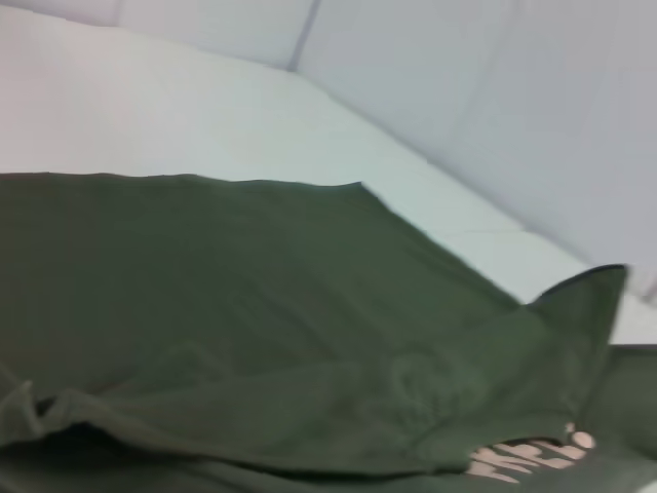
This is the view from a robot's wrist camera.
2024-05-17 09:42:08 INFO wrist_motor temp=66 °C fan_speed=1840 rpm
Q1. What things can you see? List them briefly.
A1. Dark green printed cloth, white surface, pale panelled wall

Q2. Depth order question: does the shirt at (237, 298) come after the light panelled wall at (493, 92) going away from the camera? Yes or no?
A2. no

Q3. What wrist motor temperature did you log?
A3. 66 °C

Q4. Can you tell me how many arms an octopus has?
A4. Eight arms

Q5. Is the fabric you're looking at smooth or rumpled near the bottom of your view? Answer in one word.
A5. Rumpled

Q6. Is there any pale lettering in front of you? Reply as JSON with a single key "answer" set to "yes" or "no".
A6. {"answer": "yes"}

